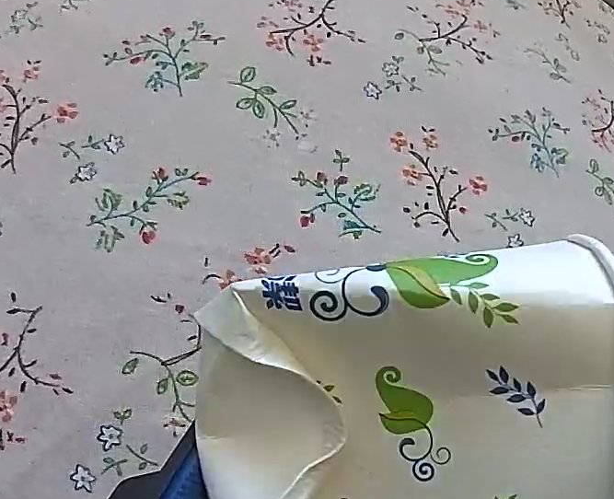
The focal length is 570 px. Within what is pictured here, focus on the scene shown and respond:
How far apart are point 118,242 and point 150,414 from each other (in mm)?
69

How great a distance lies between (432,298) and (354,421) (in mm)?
28

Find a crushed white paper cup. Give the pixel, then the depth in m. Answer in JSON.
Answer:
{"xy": [413, 450], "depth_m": 0.097}

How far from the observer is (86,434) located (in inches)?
7.29

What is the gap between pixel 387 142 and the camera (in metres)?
0.270

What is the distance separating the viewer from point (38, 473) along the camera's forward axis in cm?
17.5

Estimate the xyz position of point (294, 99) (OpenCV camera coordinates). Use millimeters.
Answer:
(-8, -71, 266)

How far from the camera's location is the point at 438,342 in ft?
0.313

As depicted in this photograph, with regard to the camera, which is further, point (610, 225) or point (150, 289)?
point (610, 225)

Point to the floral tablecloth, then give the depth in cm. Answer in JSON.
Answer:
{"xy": [133, 139], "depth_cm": 24.1}

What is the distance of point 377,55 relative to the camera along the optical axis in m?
0.288

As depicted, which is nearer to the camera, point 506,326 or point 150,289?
point 506,326

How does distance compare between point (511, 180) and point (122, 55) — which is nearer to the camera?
point (122, 55)

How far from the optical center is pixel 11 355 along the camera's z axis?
190 mm

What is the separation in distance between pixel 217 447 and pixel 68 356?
4.66 inches

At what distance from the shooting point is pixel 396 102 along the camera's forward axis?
0.280 m

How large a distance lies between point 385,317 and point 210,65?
0.668 feet

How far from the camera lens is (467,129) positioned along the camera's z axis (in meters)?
0.285

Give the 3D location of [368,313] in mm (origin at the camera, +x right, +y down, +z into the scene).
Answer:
(11, 11, 98)
